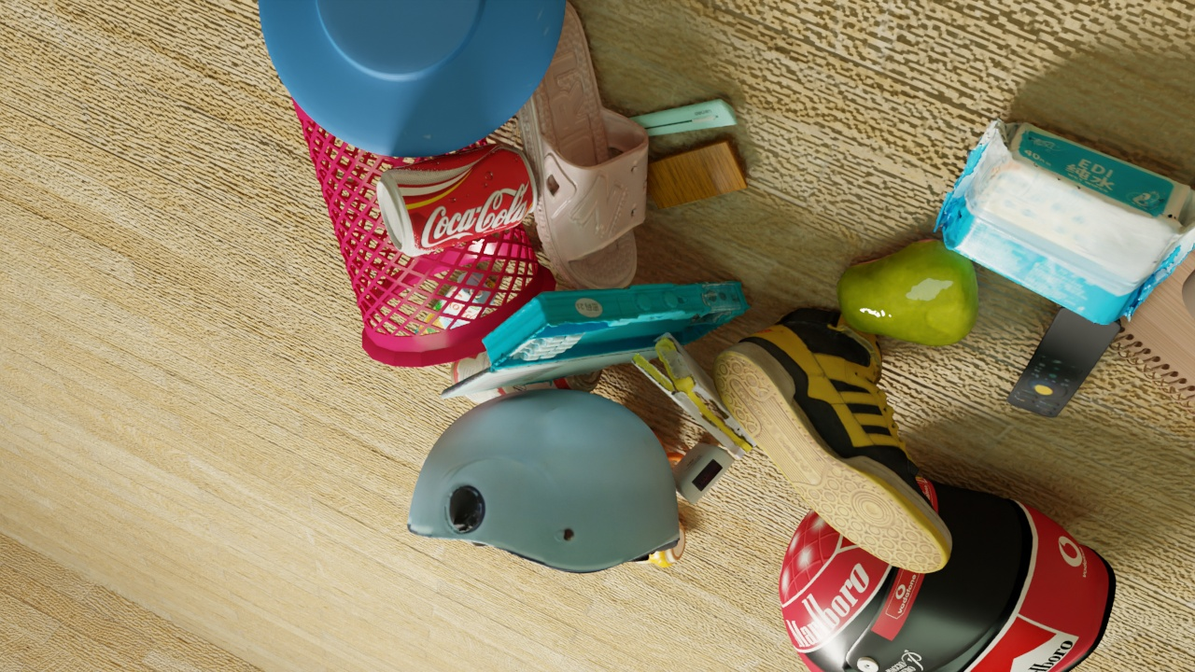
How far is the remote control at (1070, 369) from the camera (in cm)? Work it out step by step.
Opposite edges: (1088, 320), (1032, 412)
Physical span parallel to the image plane ~ 8.3 cm
Span in pixels = sqrt((1088 - 1032)**2 + (412 - 320)**2) = 108 px
Focal length ~ 860 px
Depth = focal length * physical span / span in pixels = 860 * 8.3 / 108 = 66.1 cm
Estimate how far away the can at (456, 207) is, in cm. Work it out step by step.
Opposite edges: (383, 218), (534, 180)
Physical span parallel to the image plane ~ 11.5 cm
Span in pixels = sqrt((534 - 383)**2 + (218 - 180)**2) = 156 px
Depth = focal length * physical span / span in pixels = 860 * 11.5 / 156 = 63.4 cm
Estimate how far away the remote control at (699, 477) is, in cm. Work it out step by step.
Opposite edges: (723, 449), (679, 494)
Physical span parallel to the image plane ~ 6.4 cm
Span in pixels = sqrt((723 - 679)**2 + (494 - 449)**2) = 63 px
Depth = focal length * physical span / span in pixels = 860 * 6.4 / 63 = 87.4 cm
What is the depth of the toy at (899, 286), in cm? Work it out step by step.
Opposite edges: (837, 292), (978, 292)
Physical span parallel to the image plane ~ 11.0 cm
Span in pixels = 978 - 837 = 141 px
Depth = focal length * physical span / span in pixels = 860 * 11.0 / 141 = 67.1 cm
